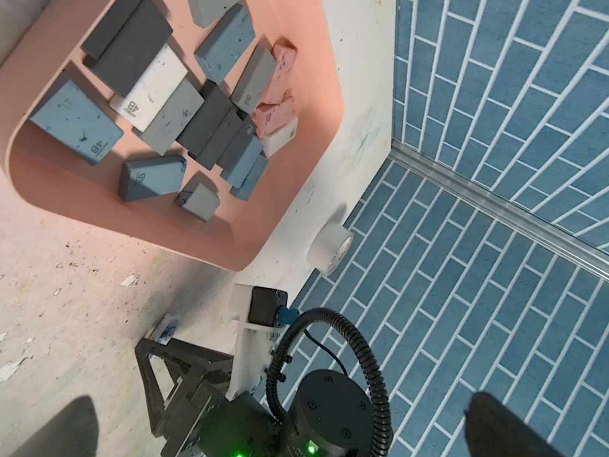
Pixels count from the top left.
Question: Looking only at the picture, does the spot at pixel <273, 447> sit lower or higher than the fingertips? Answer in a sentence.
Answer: The spot at pixel <273, 447> is lower in the picture.

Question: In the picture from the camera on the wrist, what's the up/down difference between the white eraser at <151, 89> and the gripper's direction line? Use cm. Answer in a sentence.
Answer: Nudge it 3.8 cm up.

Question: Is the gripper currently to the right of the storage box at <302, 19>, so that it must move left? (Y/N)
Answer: N

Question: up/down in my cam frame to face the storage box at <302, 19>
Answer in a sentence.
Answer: Shift up, then it points at the storage box at <302, 19>.

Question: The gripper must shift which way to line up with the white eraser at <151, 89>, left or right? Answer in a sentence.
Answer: I'd say left.

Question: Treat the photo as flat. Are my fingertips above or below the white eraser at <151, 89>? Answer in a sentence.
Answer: In the photo, the fingertips are below the white eraser at <151, 89>.

